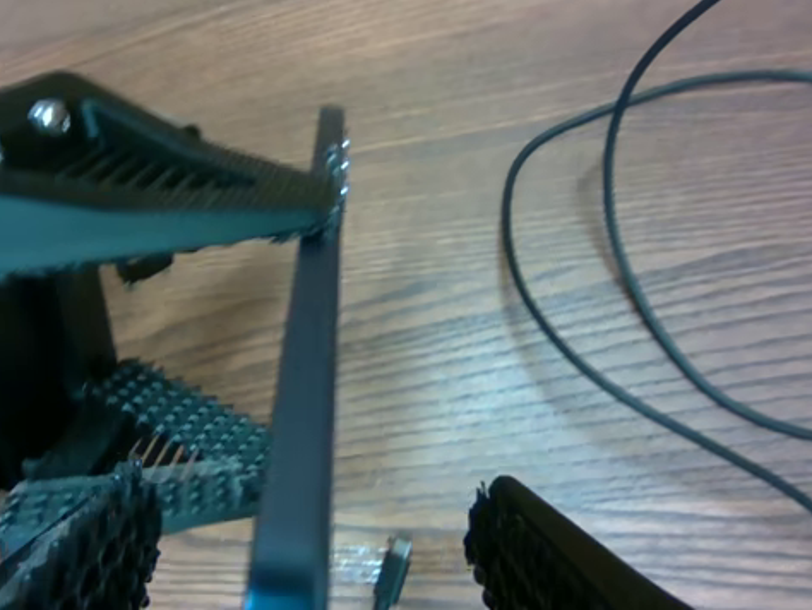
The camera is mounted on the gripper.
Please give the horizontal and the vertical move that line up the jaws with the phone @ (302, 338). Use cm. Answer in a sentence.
Aligning the claw with the phone @ (302, 338) in the gripper's own frame takes 0.4 cm to the left and 3.2 cm up.
